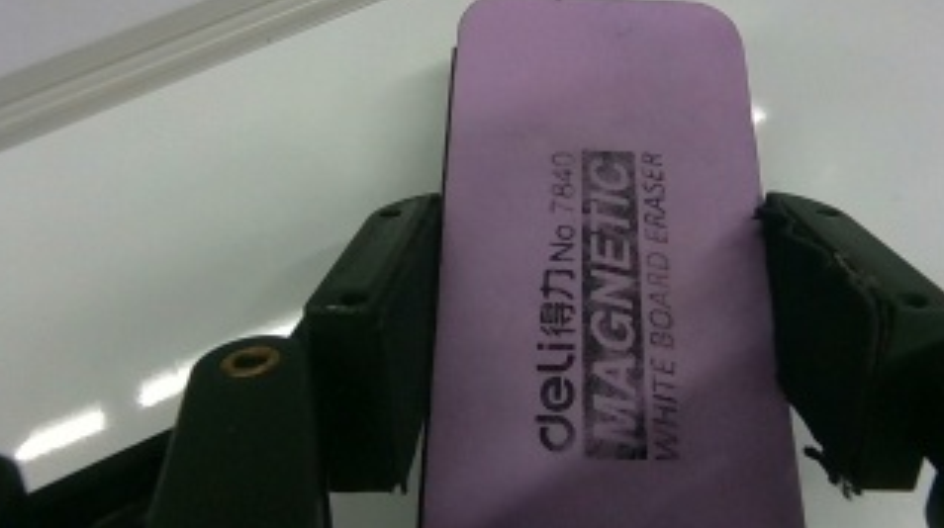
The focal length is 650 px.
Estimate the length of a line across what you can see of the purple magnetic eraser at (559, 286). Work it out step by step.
Physical size ≈ 4.3 cm
Edges: (440, 286), (767, 286)
Size in pixels = 767 - 440 = 327 px
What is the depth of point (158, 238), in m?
0.125
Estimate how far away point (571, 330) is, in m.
0.082
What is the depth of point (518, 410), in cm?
7.8
